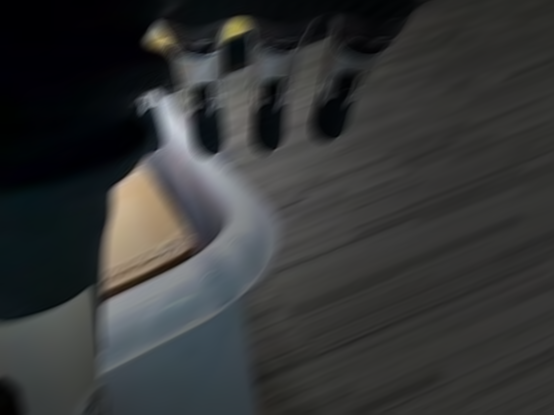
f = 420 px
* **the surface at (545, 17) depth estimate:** 143.2 cm.
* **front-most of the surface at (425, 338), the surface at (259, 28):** The surface at (259, 28).
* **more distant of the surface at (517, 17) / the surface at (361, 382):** The surface at (517, 17).
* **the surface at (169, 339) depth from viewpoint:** 20.0 cm.
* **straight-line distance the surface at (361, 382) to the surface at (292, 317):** 16.2 cm.
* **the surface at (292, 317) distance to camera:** 72.4 cm.
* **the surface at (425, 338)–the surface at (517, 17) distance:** 130.9 cm.
